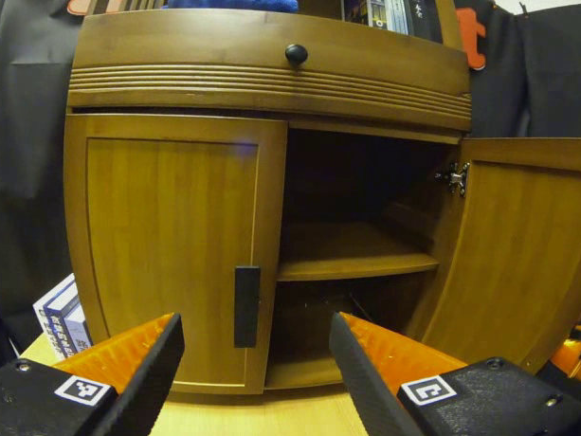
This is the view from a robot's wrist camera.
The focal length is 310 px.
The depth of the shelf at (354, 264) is 40.4 centimeters.
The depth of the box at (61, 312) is 34.6 centimeters.
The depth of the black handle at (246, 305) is 37.6 centimeters.
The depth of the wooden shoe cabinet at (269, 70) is 29.5 centimeters.
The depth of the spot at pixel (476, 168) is 34.5 centimeters.
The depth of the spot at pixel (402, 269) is 40.3 centimeters.
